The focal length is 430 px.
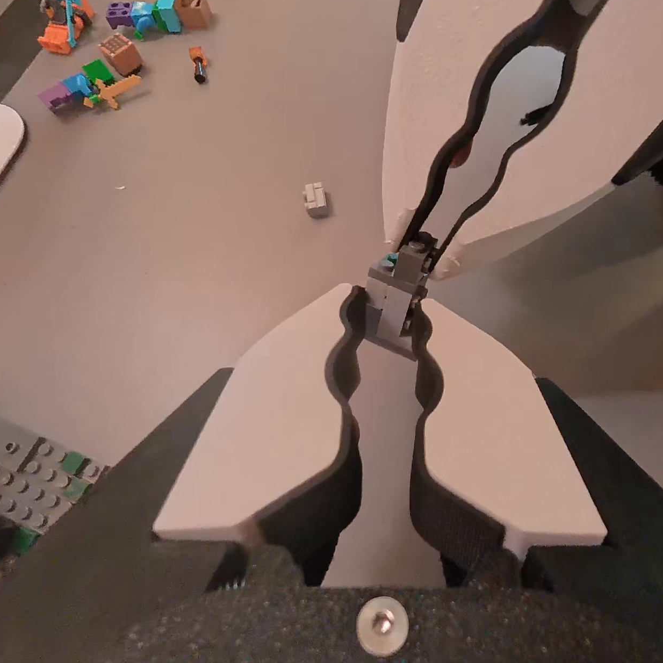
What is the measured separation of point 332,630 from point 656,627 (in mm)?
39

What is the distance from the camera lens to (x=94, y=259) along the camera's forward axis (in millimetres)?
250

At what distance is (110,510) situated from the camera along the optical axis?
0.229ft

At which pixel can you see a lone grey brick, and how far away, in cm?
[317,199], 23.3 cm

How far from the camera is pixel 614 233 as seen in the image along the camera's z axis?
20.6 cm

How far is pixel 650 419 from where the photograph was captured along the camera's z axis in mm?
172

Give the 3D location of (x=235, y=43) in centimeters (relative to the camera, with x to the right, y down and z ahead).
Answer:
(-5.9, -19.2, 30.0)

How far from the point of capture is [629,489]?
64mm

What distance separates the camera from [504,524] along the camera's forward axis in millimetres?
61

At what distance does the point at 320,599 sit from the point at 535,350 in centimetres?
17.3

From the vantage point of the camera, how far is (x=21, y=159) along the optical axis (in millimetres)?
285

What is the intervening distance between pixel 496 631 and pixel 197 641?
1.30 inches

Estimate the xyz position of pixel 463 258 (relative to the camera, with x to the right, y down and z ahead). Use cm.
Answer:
(4.0, -2.2, 12.3)

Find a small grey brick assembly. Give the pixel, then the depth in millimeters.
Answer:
[392, 317], 138 millimeters

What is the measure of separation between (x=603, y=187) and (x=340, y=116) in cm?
19.9

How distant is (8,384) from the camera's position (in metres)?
0.230
